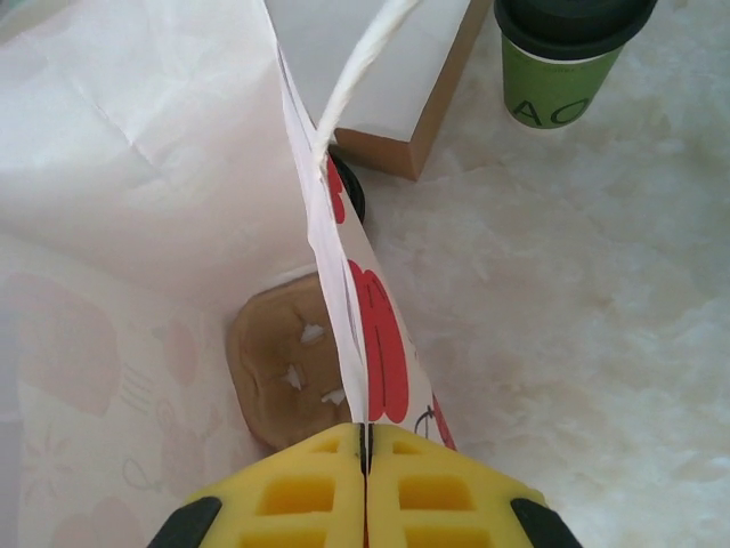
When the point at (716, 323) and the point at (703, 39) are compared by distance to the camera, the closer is the point at (716, 323).
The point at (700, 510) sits 27 centimetres from the camera.
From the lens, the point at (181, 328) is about 27 centimetres away.
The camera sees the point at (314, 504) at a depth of 7 centimetres.
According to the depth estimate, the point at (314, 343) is 32 centimetres from the camera.
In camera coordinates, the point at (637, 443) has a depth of 28 centimetres.
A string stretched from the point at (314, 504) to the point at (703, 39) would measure 44 centimetres.
